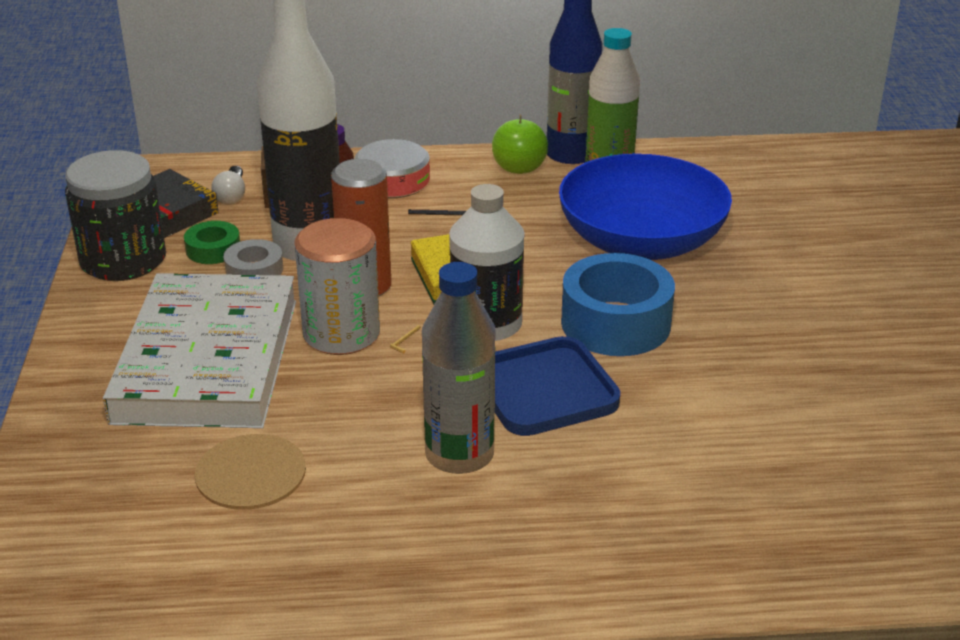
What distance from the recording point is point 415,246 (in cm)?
137.7

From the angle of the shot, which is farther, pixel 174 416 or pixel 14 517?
pixel 174 416

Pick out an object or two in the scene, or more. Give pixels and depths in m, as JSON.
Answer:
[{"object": "tray", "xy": [551, 386], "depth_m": 1.219}]

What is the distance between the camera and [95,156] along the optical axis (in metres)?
1.359

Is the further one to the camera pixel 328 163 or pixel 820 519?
pixel 328 163

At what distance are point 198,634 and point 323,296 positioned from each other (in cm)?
35.5

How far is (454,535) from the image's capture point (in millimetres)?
1064

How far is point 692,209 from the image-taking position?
1.457 m

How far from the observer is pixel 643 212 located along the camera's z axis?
1.474 metres

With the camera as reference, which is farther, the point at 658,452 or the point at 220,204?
the point at 220,204

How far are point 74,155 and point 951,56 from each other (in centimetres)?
226.6

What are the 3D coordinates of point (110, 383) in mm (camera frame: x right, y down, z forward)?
(-324, 56, 1177)

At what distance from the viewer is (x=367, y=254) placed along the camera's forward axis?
1216 millimetres

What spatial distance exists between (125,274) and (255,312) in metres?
0.176

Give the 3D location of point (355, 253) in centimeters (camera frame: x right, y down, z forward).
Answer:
(-11.2, -6.0, 120.7)

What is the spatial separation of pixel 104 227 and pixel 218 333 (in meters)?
0.186

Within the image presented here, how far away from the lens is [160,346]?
4.012 feet

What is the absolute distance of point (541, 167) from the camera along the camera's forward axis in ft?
5.152
